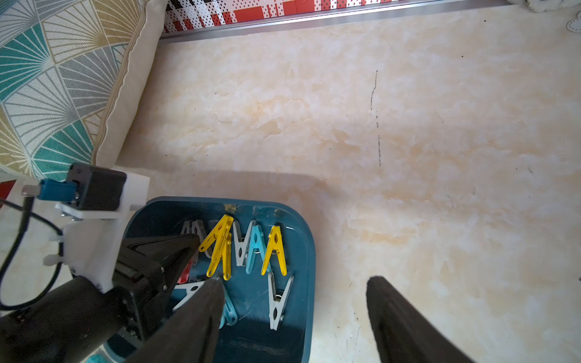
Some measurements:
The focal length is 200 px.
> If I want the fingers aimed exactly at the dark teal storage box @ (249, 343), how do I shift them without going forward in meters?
left 0.050 / down 0.178
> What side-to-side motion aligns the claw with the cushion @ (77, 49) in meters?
left 0.307
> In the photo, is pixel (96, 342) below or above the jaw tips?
below
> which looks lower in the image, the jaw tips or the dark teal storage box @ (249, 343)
the dark teal storage box @ (249, 343)
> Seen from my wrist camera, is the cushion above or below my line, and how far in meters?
up 0.113
